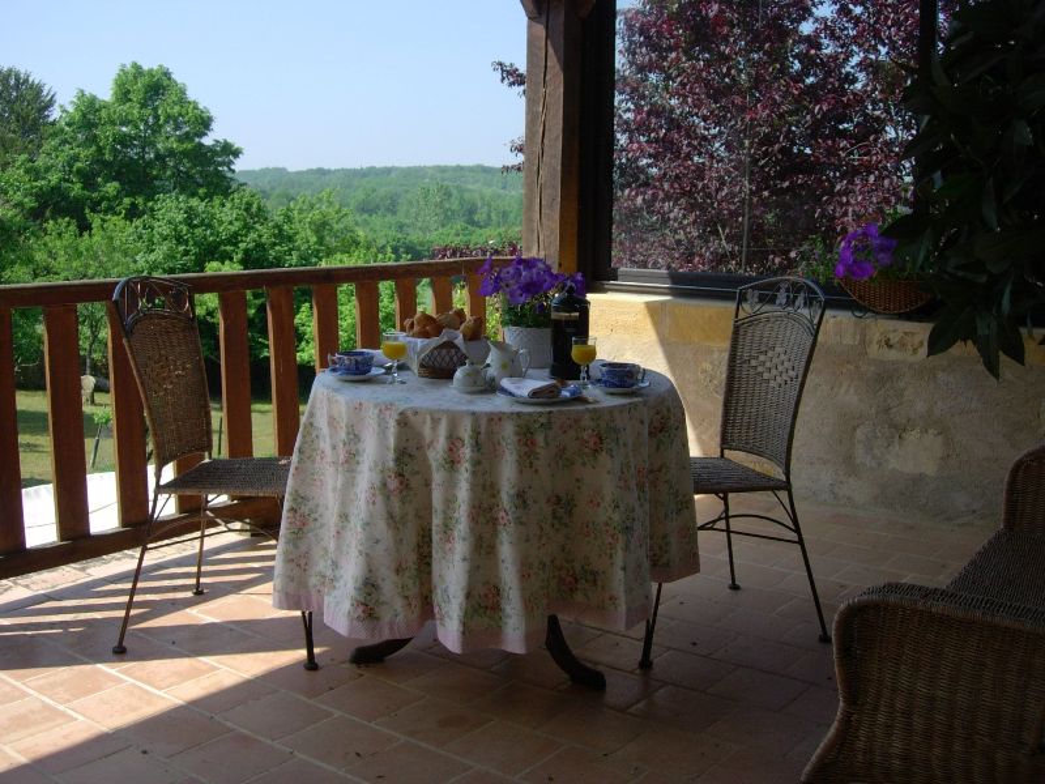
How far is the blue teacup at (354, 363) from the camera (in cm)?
324.5
